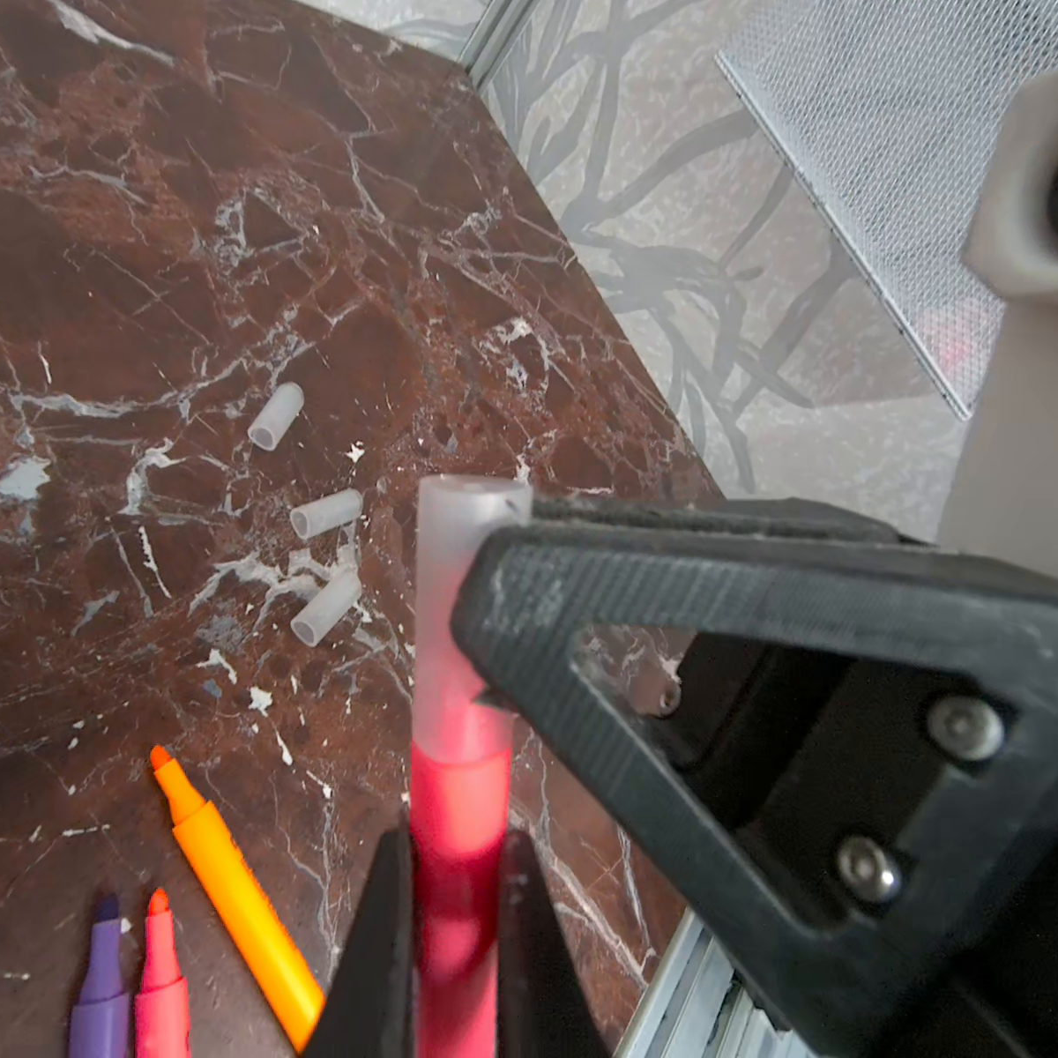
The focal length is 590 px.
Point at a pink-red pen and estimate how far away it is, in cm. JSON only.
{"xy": [459, 805], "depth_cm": 8.3}
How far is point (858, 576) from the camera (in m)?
0.071
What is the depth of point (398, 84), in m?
0.563
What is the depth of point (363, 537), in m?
0.320
